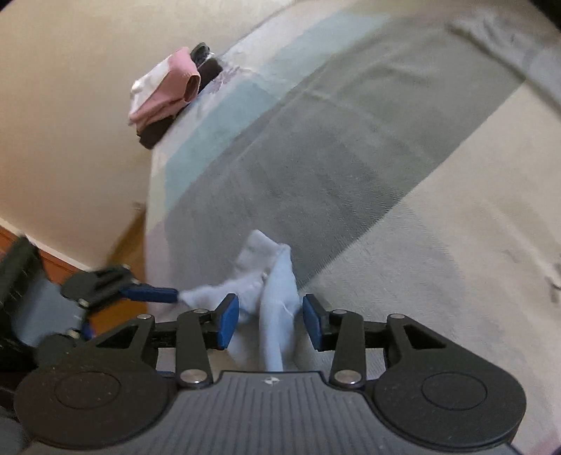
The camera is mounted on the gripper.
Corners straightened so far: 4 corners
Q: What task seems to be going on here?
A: Gripping and moving fabric
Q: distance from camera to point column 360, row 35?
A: The distance between the lens and point column 360, row 35 is 10.4 inches.
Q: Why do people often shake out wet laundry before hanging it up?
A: Shaking it out helps remove wrinkles and lets it dry more evenly.
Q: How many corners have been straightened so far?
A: 4 corners
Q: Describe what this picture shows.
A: A black gripper with blue-tipped fingers pinches a bunched-up part of a large greyish cloth with wide bands of colour, while a pink item and a dark item sit in the blurry background.
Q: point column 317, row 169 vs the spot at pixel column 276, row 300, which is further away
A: Depth comparison of point column 317, row 169 and the spot at pixel column 276, row 300: the farther is point column 317, row 169.
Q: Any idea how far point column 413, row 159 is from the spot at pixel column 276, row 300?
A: From point column 413, row 159 to the spot at pixel column 276, row 300 it is 5.1 inches.
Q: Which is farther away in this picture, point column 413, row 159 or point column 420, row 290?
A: In terms of distance to the camera, between point column 413, row 159 and point column 420, row 290 the larger belongs to point column 413, row 159.
